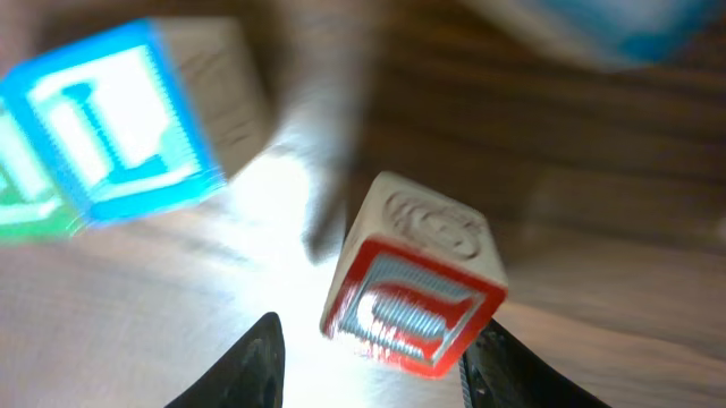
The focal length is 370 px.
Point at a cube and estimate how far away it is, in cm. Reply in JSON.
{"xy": [416, 295], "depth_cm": 7.1}
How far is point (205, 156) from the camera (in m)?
0.067
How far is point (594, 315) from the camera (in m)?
0.106
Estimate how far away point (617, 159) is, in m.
0.085
